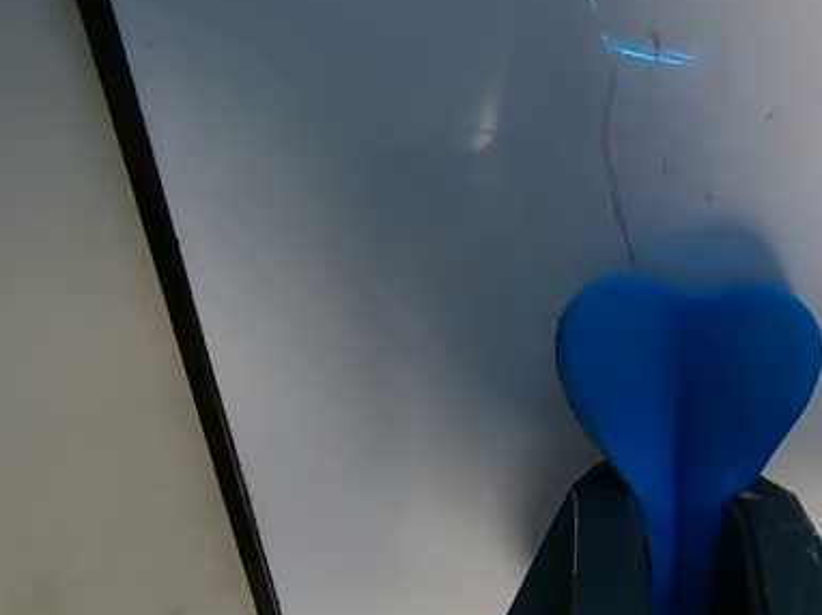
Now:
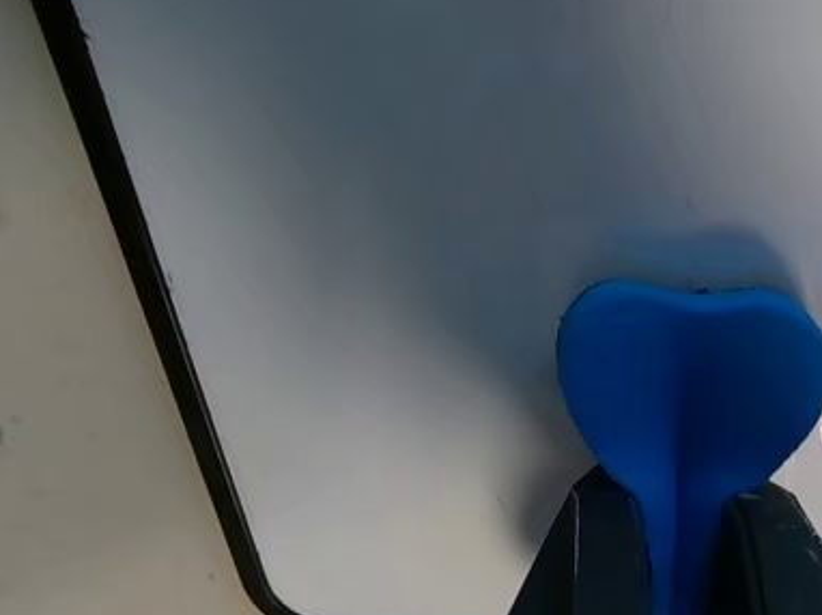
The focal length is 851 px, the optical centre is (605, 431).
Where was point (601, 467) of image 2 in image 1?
on the gripper
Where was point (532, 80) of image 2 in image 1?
hidden
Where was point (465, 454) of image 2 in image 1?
out of view
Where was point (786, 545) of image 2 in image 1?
on the gripper
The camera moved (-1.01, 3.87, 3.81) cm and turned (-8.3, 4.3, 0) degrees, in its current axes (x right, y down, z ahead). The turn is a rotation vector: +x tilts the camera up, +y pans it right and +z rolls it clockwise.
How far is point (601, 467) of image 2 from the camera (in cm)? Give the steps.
In image 1: it moves with the camera, so can't triangulate
Depth ≈ 11.8 cm
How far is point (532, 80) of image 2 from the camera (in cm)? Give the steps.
In image 1: hidden, so can't triangulate
Depth ≈ 11.1 cm
